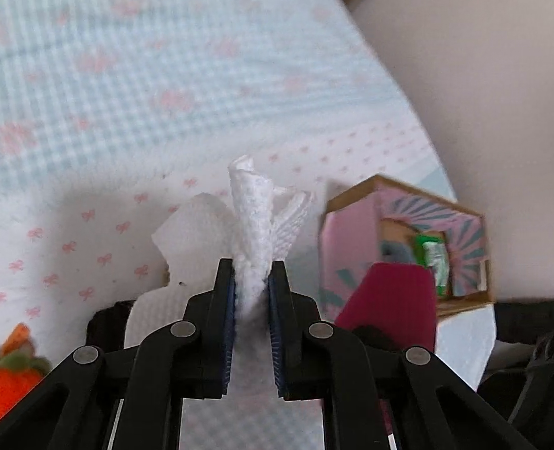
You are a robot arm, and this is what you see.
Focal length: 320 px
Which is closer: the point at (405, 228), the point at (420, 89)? The point at (405, 228)
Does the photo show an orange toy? Yes
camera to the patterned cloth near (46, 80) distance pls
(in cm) 27.8 centimetres
